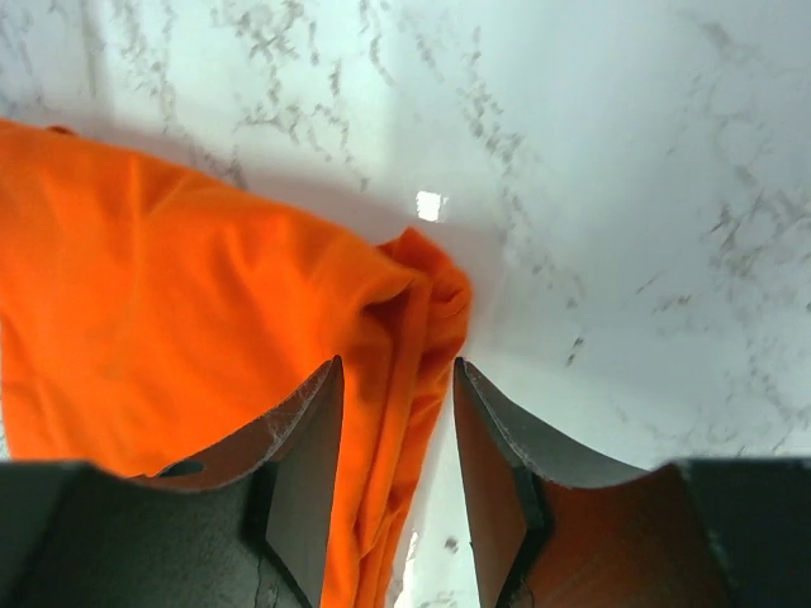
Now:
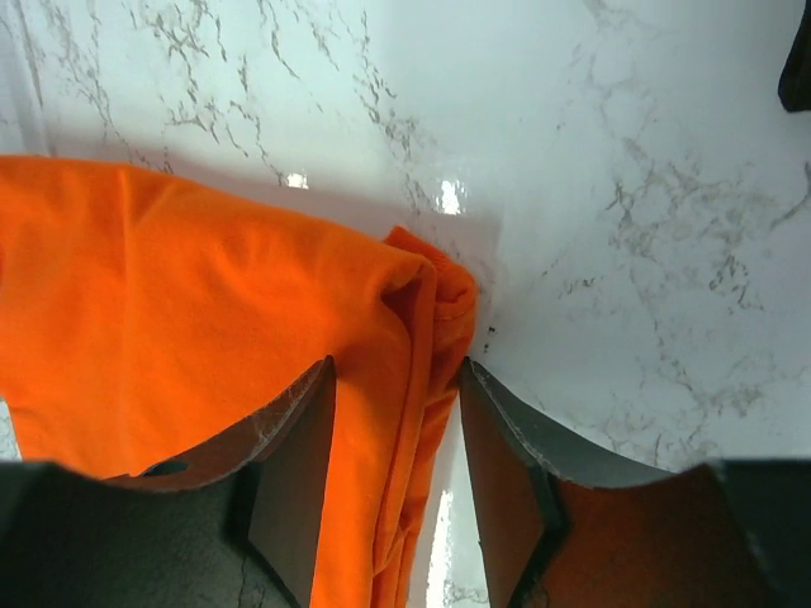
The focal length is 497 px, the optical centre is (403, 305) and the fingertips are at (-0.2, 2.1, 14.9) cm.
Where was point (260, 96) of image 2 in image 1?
[351, 102]
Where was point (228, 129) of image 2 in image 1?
[311, 132]
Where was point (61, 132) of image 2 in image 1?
[113, 123]
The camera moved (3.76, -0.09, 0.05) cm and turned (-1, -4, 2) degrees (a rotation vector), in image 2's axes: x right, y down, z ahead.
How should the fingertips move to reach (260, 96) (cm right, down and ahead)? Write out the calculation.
Match in image 1: (351, 102)
Lens distortion: small
With the camera's turn undone = (351, 102) rotated by (1, 4, -2) degrees = (378, 94)
Disparity in x = 378 − 260 = 118 px
Pixels from centre = 378 − 403 = -25 px
Depth = (focal length × move right − pixels from centre × move ahead) / disparity = (497 × 3.76 − (-25) × 0.05) / 118 = (1868.72 − (-1.25)) / 118 = 1869.97 / 118 = 15.8 cm
Right of the camera = (x − centre x) × depth / focal length = (260 − 403) × 15.8 / 497 = -4.5 cm
Down from the camera = (y − centre y) × depth / focal length = (96 − 305) × 15.8 / 497 = -6.6 cm
From the fingertips = (right, down, depth) − fingertips = (-4.5, -6.6, 15.8) − (-0.2, 2.1, 14.9) = (-4.3, -8.7, 0.9) cm
Would closing now pinch that exact spot? no
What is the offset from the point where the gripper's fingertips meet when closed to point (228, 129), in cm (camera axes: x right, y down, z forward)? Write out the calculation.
Match in image 1: (311, 132)
Lens distortion: small
With the camera's turn undone = (311, 132) rotated by (1, 4, -2) degrees = (340, 127)
Disparity in x = 340 − 228 = 112 px
Pixels from centre = 340 − 403 = -63 px
Depth = (focal length × move right − pixels from centre × move ahead) / disparity = (497 × 3.76 − (-63) × 0.05) / 112 = (1868.72 − (-3.15)) / 112 = 1871.87 / 112 = 16.7 cm
Right of the camera = (x − centre x) × depth / focal length = (228 − 403) × 16.7 / 497 = -5.9 cm
Down from the camera = (y − centre y) × depth / focal length = (129 − 305) × 16.7 / 497 = -5.9 cm
From the fingertips = (right, down, depth) − fingertips = (-5.9, -5.9, 16.7) − (-0.2, 2.1, 14.9) = (-5.7, -8.0, 1.8) cm
Would closing now pinch that exact spot? no
